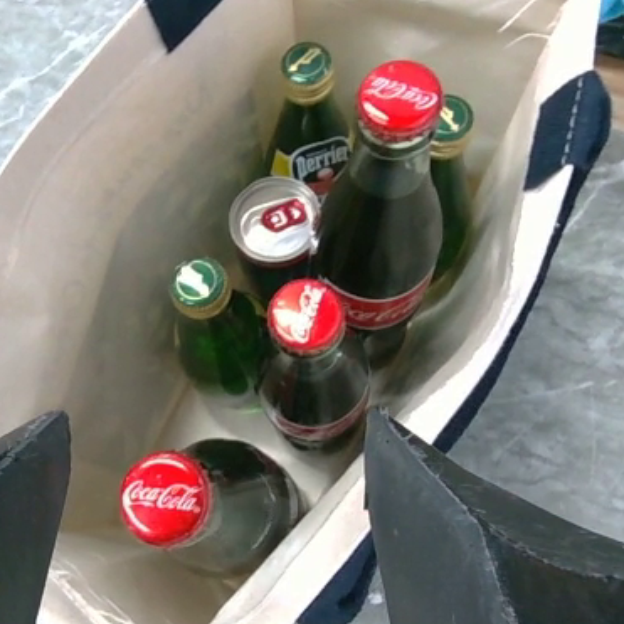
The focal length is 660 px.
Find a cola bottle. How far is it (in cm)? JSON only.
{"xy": [379, 239], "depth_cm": 27.4}
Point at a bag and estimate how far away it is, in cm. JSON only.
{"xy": [116, 189], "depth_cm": 32.3}
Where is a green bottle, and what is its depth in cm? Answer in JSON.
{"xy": [221, 337], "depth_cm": 35.2}
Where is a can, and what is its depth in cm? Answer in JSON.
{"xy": [274, 217], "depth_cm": 36.8}
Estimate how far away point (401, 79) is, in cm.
21.1
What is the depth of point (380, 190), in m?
0.248
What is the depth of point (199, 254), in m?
0.431
